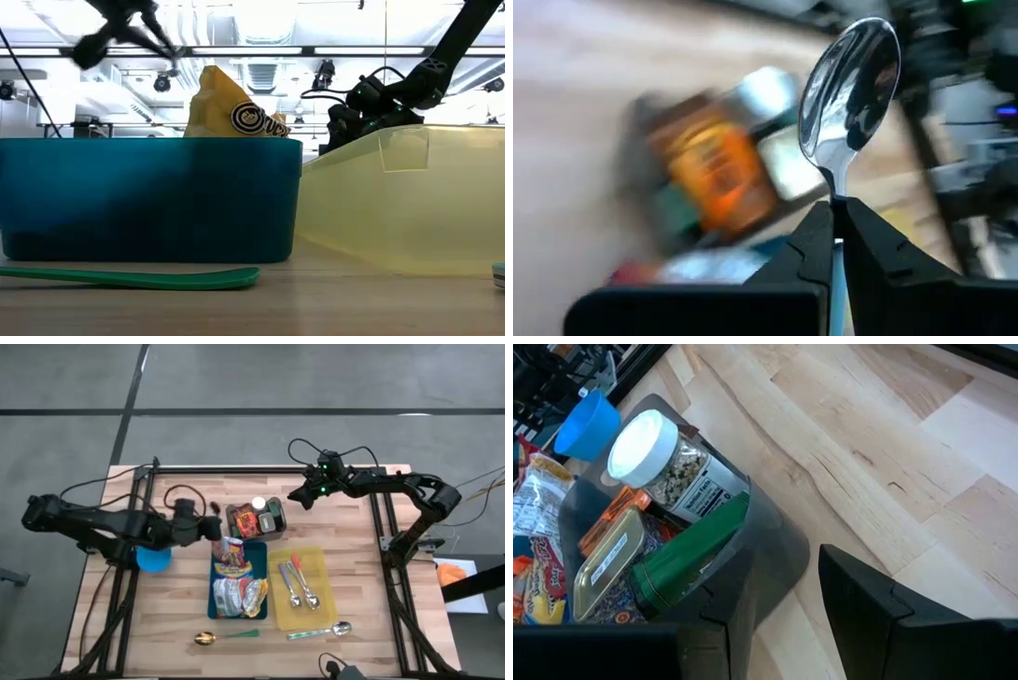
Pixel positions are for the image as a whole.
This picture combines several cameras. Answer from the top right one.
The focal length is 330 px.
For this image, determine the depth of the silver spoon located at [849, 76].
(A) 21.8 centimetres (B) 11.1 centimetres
(B) 11.1 centimetres
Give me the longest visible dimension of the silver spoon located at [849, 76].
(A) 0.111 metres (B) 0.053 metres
(B) 0.053 metres
